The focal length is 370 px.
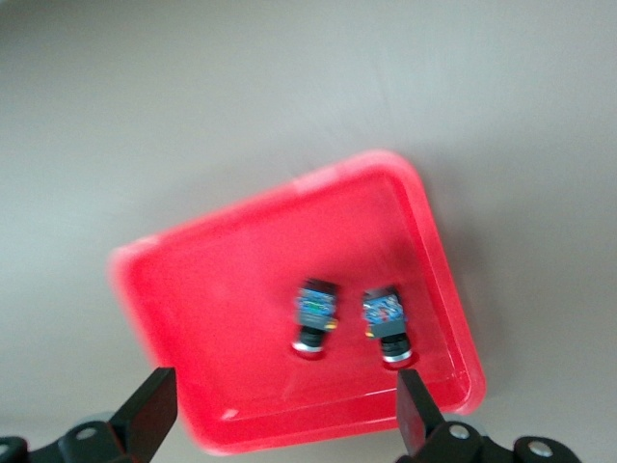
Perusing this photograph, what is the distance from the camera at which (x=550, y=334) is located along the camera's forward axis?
1.166 feet

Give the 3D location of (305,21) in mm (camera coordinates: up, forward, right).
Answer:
(187, 324, -6)

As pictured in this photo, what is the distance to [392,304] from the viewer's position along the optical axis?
0.355 metres

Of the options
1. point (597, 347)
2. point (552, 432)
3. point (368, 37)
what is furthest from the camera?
point (552, 432)

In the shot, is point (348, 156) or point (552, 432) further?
point (552, 432)

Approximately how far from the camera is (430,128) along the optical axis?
327 mm

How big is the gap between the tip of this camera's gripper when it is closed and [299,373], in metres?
0.273

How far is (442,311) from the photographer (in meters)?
0.351

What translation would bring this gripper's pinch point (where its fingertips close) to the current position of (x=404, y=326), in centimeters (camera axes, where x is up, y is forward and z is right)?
(-2.4, 19.0, 9.8)

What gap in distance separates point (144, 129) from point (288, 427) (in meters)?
0.361

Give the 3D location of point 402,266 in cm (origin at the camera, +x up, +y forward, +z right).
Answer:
(-3.0, 36.2, 8.8)

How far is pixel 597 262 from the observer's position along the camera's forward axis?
330 mm

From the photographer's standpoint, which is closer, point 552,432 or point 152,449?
point 152,449

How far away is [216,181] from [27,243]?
272 mm

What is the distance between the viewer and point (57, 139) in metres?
0.407

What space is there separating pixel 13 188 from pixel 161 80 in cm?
23.7

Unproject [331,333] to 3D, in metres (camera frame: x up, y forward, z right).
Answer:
(-0.104, 0.398, 0.021)

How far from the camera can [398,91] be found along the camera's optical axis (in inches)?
12.75

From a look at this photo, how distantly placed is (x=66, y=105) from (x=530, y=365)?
548 millimetres

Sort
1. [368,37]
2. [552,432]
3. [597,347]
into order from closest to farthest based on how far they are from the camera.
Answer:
1. [368,37]
2. [597,347]
3. [552,432]

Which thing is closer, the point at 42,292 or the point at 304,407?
the point at 304,407

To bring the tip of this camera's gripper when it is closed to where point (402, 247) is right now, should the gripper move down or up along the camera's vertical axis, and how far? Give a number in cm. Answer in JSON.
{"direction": "up", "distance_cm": 5.1}

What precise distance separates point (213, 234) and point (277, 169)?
0.316ft

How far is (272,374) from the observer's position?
0.429 m

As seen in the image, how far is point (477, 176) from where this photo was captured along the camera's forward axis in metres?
0.330

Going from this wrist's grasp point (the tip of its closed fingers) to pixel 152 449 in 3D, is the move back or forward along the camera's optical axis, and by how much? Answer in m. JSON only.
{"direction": "back", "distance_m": 0.034}

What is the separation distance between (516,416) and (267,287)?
0.958 ft
